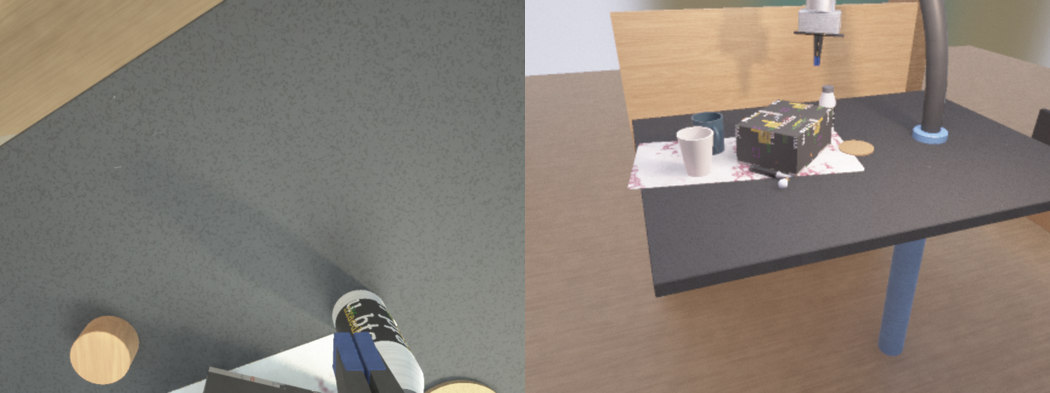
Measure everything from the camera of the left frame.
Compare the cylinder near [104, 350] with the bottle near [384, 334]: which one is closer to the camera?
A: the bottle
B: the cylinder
A: the bottle
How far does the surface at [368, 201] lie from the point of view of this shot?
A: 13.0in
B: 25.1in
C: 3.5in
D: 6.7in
A: 13.0in
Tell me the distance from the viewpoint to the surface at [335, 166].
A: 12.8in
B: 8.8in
A: 12.8in
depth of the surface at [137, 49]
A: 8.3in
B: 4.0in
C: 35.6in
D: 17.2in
C: 35.6in
